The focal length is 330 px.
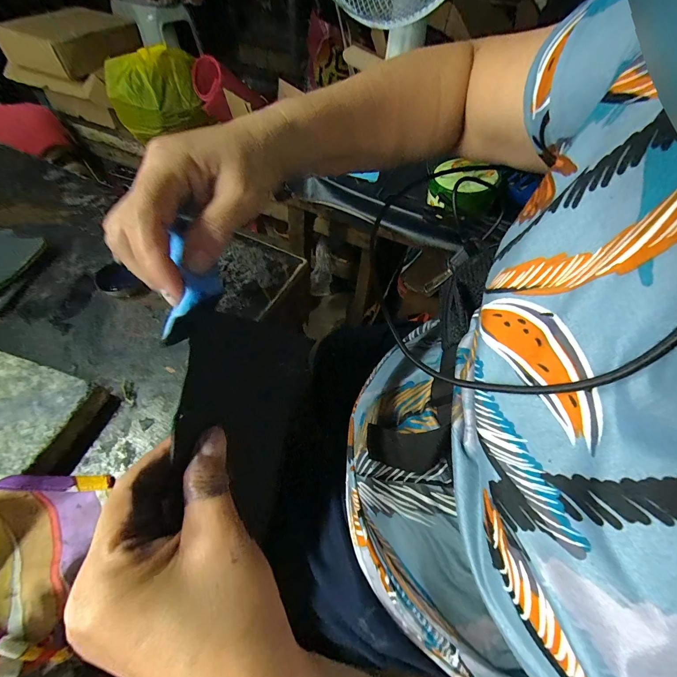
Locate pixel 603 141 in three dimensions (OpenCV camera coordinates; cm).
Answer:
(14.2, -10.6, 17.3)

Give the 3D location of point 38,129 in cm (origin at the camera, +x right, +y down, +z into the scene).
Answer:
(-96.5, -67.1, 106.7)

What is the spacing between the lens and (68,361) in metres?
0.262

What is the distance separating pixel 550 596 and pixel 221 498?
14.9 centimetres

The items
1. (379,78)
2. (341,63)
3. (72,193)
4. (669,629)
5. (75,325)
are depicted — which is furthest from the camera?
(341,63)

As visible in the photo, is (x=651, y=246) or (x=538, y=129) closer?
(x=651, y=246)

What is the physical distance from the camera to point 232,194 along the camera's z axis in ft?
0.592

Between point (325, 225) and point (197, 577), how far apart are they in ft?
2.614

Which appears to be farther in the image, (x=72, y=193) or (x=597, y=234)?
(x=72, y=193)

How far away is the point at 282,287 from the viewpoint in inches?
12.09

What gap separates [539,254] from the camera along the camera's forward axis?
0.192 m

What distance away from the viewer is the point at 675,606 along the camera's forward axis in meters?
0.115

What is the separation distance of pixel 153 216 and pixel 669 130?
24.2 cm

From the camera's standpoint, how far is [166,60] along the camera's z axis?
31.15 inches

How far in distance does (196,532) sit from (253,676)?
0.054 m

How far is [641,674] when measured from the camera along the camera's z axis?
0.370ft

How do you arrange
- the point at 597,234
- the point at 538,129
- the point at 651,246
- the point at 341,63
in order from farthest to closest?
the point at 341,63 → the point at 538,129 → the point at 597,234 → the point at 651,246

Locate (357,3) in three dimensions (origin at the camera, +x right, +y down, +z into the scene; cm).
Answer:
(2.6, -44.1, 42.9)

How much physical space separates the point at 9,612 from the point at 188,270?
0.671 ft

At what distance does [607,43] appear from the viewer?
0.175 metres

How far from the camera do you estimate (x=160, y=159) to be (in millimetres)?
165

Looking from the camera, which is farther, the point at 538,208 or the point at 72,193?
the point at 72,193
